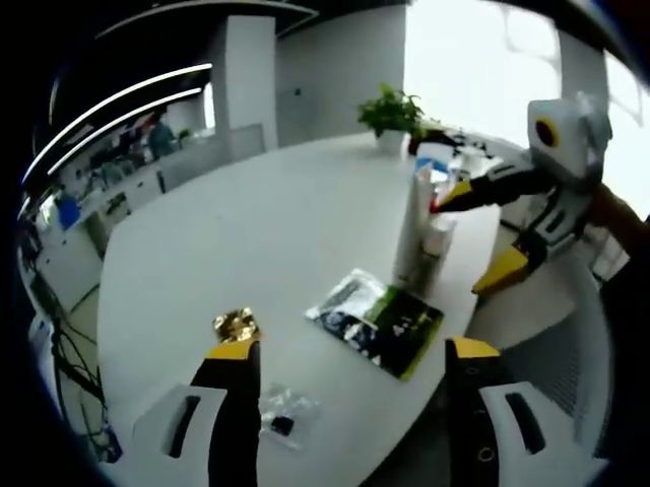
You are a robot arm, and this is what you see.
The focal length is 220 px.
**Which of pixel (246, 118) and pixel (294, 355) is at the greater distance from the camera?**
pixel (246, 118)

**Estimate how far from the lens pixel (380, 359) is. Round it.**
23 cm

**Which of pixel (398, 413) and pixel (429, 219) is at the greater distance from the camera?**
pixel (429, 219)

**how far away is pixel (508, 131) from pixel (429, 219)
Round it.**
222 cm

